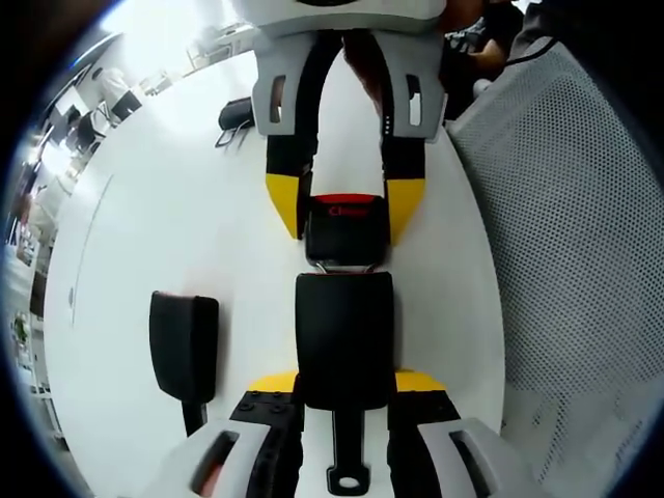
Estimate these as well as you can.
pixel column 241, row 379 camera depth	4.8 inches
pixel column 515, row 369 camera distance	5.0 inches
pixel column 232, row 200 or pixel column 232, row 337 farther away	pixel column 232, row 200
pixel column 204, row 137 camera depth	7.6 inches
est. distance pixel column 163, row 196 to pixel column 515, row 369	14.8 inches
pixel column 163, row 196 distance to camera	6.7 inches
